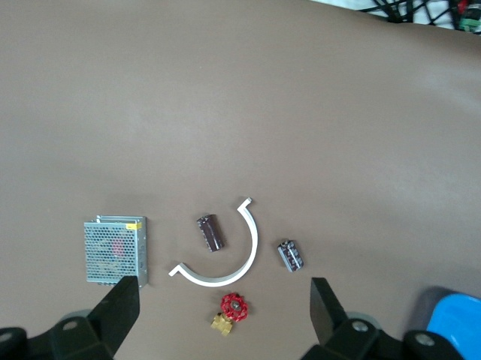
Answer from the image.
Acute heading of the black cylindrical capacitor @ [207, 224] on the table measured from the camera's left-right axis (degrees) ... 66°
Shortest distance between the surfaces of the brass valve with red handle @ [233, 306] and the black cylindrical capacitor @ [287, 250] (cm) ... 9.8 centimetres
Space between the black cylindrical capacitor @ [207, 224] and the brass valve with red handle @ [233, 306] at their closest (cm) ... 8.1 centimetres
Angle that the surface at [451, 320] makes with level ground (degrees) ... 1°
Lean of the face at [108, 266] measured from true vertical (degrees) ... 88°
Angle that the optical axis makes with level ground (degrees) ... 83°
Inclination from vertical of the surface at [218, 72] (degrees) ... 90°
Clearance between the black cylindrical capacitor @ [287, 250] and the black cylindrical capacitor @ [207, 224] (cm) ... 9.5 centimetres
